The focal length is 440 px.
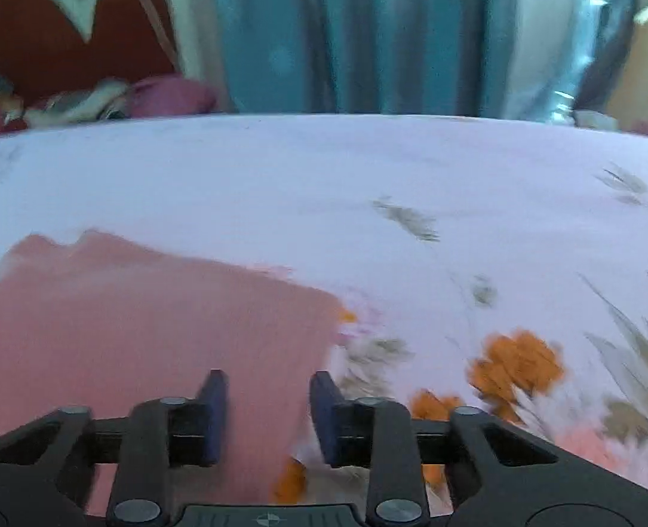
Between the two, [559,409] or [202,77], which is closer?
[559,409]

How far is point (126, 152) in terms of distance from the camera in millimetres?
403

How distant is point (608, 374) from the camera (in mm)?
193

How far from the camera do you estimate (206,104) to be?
4.032ft

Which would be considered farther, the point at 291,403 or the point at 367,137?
the point at 367,137

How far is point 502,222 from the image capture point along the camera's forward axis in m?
0.289

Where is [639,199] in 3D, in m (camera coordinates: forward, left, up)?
(0.304, -0.273, 0.056)

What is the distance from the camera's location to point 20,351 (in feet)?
0.712

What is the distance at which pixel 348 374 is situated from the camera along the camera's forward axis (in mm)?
207

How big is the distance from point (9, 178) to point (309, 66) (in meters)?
0.904

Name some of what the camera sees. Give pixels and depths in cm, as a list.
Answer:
- garment (137,333): 22.8 cm
- sheet (268,177): 34.6 cm
- red heart-shaped headboard (70,35): 114.1 cm

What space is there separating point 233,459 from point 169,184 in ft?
0.839

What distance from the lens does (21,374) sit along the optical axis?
20.4 cm

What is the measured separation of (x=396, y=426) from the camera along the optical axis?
0.280 ft

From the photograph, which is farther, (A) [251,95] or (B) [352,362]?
(A) [251,95]

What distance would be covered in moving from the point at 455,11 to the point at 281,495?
3.740ft

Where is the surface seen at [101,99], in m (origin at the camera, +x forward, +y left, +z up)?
(1.144, 0.659, 0.506)

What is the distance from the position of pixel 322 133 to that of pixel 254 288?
0.205 meters
